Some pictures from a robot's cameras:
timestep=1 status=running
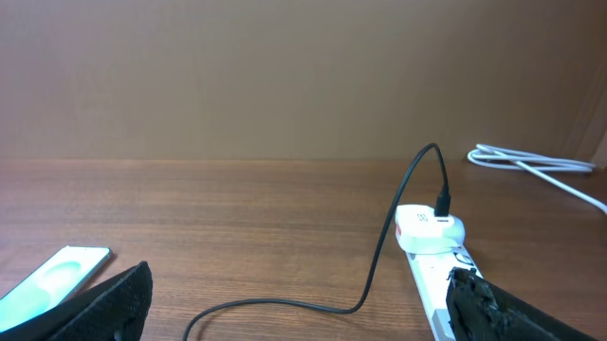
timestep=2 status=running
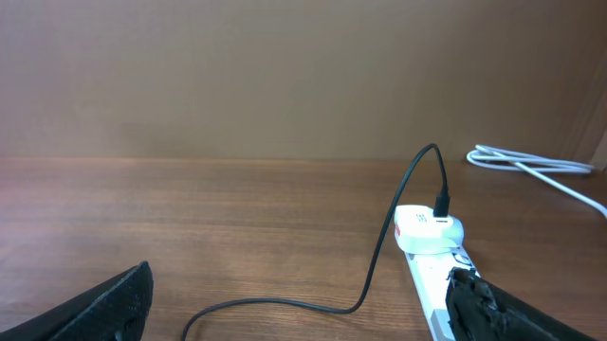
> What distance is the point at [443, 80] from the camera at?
approximately 56.4 cm
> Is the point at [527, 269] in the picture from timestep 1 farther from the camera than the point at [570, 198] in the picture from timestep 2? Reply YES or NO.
NO
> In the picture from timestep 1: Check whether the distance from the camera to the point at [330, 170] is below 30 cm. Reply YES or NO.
NO
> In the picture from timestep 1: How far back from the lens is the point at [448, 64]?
approximately 55.2 cm
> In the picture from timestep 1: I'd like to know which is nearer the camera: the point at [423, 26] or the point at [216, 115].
the point at [423, 26]
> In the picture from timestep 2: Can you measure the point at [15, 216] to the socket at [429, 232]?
approximately 58.3 cm
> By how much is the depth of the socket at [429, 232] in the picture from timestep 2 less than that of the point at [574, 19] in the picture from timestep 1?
17.8 cm
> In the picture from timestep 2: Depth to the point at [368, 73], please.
approximately 56.5 cm
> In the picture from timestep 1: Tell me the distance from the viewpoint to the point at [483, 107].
approximately 58.2 cm
